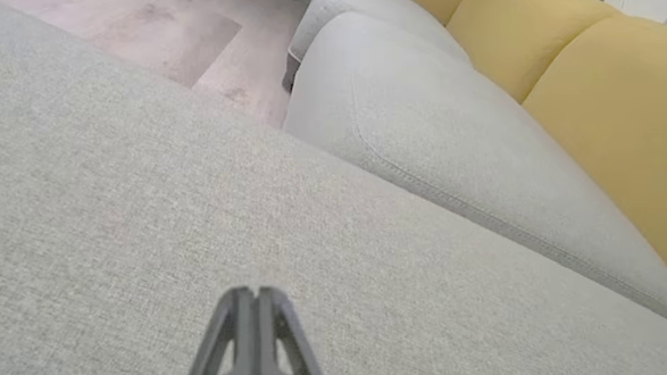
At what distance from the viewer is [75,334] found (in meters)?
0.176

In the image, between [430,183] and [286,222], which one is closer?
[286,222]

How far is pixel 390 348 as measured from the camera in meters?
0.256

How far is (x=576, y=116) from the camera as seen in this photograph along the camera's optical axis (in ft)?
4.697

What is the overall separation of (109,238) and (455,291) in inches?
7.99

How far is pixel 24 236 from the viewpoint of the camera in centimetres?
20.0

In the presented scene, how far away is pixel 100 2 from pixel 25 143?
5.497ft

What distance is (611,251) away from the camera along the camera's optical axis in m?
0.760

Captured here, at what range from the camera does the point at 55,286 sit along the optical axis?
188 mm

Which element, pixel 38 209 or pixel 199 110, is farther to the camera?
pixel 199 110

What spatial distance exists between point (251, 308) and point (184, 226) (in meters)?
0.173

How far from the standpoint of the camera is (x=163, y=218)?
0.829 feet

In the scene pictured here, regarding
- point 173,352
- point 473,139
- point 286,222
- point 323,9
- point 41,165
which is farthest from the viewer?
point 323,9

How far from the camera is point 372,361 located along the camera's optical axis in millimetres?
242

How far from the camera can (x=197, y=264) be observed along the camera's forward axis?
23.8 cm

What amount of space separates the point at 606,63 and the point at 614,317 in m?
1.162

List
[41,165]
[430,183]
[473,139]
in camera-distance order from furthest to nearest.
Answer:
[473,139]
[430,183]
[41,165]

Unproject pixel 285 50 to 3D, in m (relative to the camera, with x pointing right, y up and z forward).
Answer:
(-0.203, 0.561, 2.371)

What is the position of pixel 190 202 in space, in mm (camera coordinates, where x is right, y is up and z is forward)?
(-72, -7, 276)

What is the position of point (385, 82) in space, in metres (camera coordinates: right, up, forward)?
(0.079, 0.164, 0.927)

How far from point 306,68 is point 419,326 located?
1207mm

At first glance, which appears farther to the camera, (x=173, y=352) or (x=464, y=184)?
(x=464, y=184)

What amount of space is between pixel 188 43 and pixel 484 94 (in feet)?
3.313
